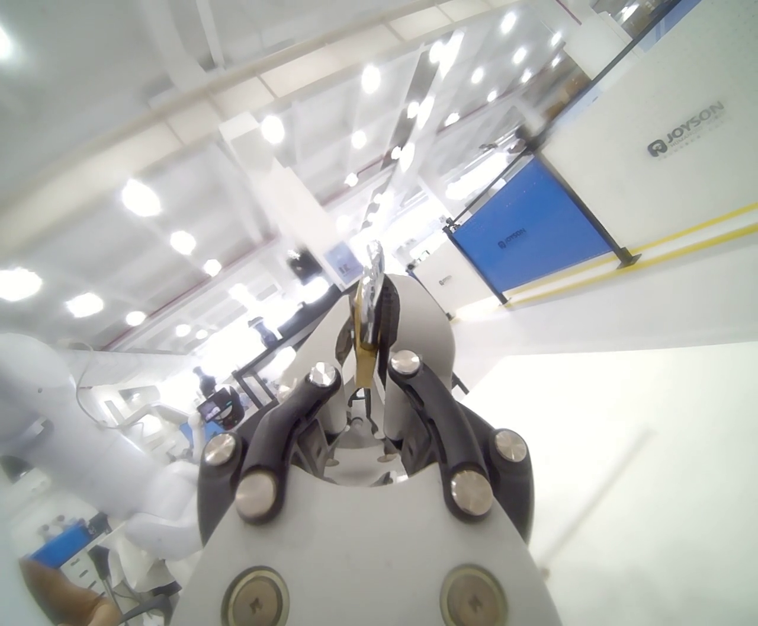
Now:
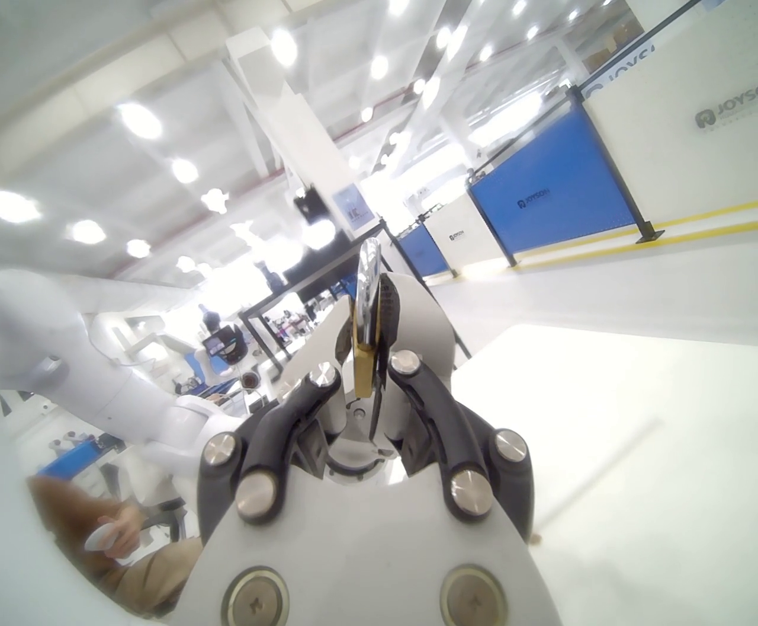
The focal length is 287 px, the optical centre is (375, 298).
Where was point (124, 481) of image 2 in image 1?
[115, 565]
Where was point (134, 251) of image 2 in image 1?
[131, 320]
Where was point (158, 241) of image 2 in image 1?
[155, 310]
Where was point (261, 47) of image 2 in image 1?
[251, 129]
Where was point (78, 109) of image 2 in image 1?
[80, 190]
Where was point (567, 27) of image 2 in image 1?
[523, 88]
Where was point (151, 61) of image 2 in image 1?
[150, 146]
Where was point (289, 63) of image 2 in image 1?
[278, 141]
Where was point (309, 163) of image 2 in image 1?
[300, 226]
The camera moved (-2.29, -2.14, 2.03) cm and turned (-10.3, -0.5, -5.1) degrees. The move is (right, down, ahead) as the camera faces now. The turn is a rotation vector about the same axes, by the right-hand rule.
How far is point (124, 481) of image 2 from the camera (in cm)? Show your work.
Same point in image 1: (115, 565)
Lens distortion: too large to triangulate
Depth by eye ≈ 127.3 cm
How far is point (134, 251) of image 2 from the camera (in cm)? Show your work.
Same point in image 1: (131, 320)
Lens distortion: too large to triangulate
Depth by eye ≈ 471.4 cm
